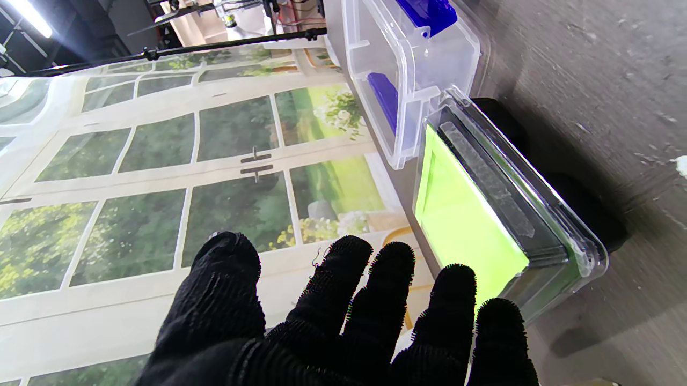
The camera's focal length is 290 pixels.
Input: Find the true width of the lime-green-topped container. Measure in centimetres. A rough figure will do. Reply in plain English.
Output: The estimated width of the lime-green-topped container is 14 cm.
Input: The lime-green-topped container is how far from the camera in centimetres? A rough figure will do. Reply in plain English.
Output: Measured from the camera, the lime-green-topped container is 16 cm away.
